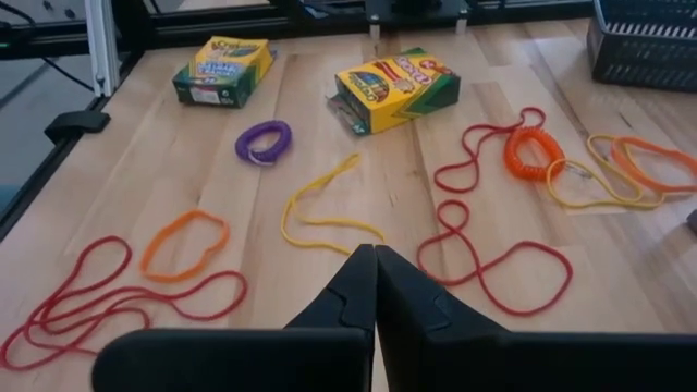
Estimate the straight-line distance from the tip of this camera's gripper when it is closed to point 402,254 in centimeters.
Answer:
13.5

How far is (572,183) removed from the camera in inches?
10.57

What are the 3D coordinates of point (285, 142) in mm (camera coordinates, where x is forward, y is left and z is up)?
(316, 53, 50)

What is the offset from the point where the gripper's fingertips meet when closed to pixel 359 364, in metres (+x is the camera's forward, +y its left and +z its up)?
(-0.075, 0.009, 0.002)

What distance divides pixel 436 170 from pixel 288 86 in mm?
196

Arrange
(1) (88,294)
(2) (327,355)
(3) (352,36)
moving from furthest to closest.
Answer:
(3) (352,36)
(1) (88,294)
(2) (327,355)

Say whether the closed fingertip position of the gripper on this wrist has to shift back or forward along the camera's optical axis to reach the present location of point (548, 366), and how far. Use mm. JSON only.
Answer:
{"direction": "back", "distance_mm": 75}

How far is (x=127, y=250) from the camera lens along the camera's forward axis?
255mm

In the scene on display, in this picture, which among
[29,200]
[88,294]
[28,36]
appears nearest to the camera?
[88,294]

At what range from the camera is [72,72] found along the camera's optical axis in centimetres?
47.5

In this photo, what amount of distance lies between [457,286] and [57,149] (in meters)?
0.391

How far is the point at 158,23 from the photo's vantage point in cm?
48.1

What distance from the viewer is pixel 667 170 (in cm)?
27.0

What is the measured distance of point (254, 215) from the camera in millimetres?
271

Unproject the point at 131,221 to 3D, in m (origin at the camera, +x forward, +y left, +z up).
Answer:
(0.276, 0.169, -0.018)

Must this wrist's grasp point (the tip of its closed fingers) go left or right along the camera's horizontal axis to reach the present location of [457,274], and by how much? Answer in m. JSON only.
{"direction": "right", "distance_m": 0.062}

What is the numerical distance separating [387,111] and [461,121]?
72 mm

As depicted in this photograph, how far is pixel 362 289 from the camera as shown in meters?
0.074

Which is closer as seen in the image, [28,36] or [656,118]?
[656,118]

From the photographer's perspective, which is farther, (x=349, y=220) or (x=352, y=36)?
(x=352, y=36)

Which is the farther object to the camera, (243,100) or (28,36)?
(28,36)

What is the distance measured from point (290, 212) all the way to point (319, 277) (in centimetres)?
6.1

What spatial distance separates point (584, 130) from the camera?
30.7 centimetres

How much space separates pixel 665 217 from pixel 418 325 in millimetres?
279

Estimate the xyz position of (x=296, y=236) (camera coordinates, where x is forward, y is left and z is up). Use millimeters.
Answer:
(255, 35, -28)

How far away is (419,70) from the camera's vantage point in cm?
33.8

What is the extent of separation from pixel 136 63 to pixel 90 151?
17.2 centimetres
